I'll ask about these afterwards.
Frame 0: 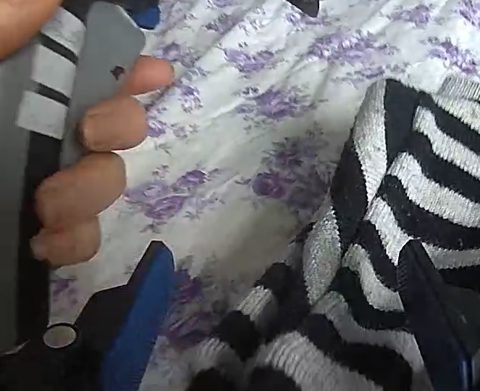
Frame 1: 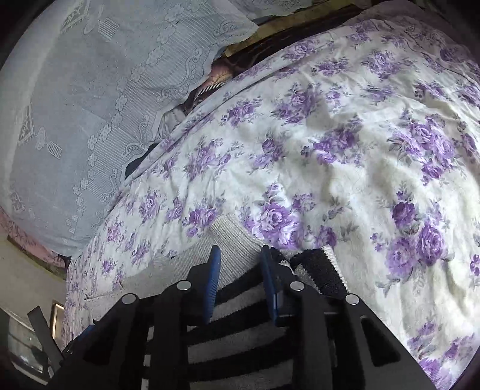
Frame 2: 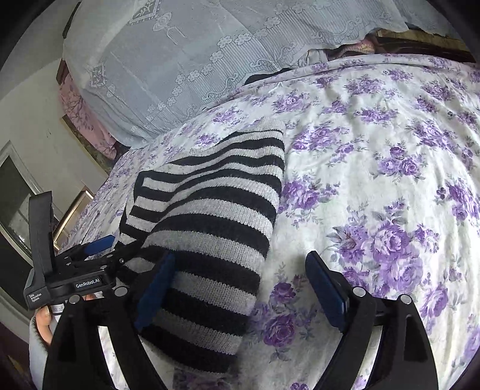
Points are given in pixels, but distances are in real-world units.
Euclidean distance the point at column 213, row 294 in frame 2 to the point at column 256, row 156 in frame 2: 13 centimetres
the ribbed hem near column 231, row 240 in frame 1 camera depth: 13 centimetres
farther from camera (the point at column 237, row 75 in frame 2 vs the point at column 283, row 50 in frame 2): The point at column 237, row 75 in frame 2
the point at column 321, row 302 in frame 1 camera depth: 6 centimetres
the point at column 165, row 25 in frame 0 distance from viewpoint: 47 centimetres
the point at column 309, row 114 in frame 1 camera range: 18 centimetres
